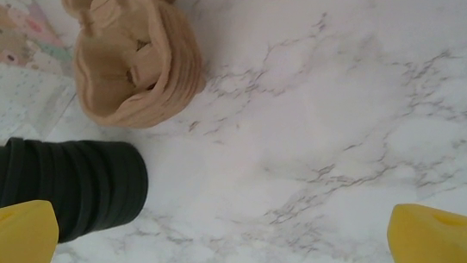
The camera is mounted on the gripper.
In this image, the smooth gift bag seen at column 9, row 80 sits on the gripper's left.
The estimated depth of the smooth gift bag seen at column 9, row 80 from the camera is 0.355 meters.
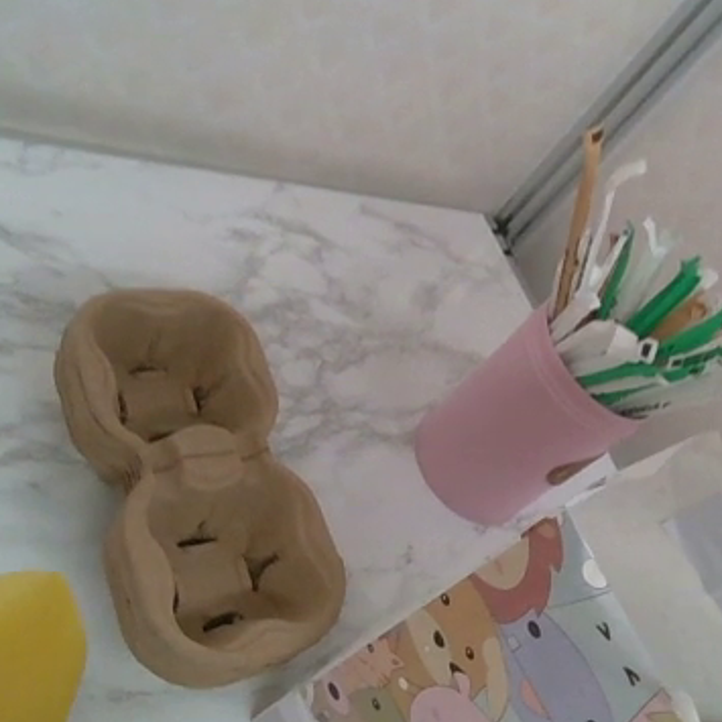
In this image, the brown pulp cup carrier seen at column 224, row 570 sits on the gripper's left.
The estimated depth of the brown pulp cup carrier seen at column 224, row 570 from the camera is 0.424 meters.
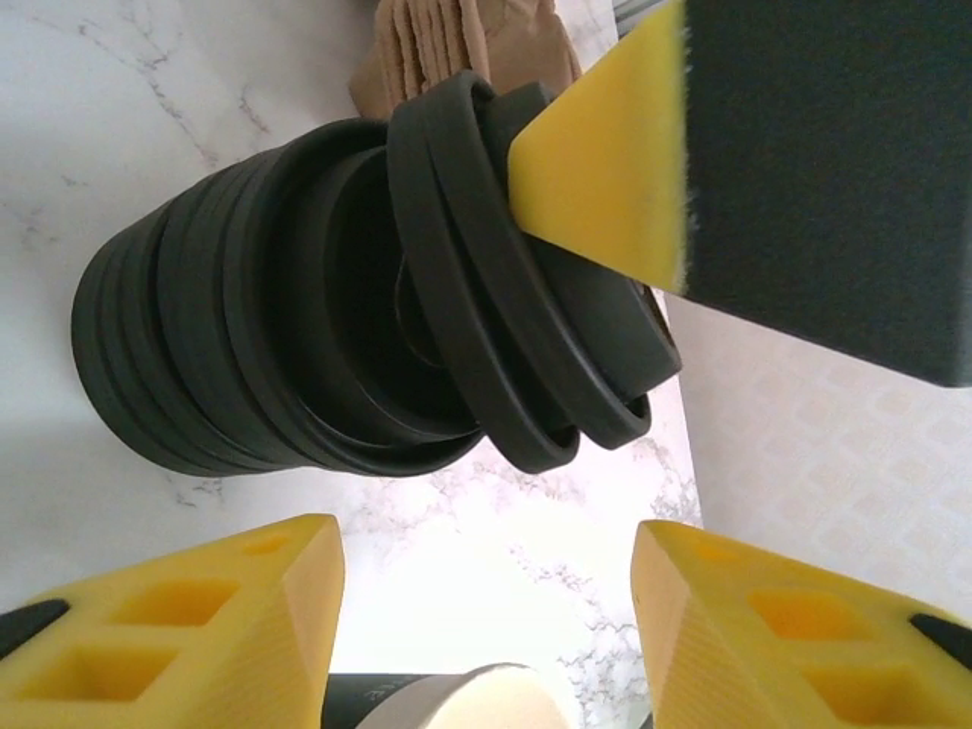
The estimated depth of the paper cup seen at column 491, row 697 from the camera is 0.117 meters.
